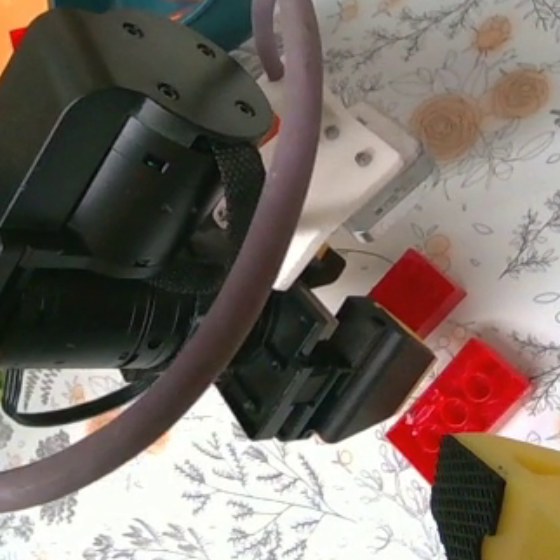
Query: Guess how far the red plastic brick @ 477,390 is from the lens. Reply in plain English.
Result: Looks like 30.4cm.
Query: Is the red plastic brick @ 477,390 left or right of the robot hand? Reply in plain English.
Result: From what I can see, right.
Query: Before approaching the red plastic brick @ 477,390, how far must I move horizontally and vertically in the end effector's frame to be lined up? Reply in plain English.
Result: Shift 12.7cm right and 13.1cm down.
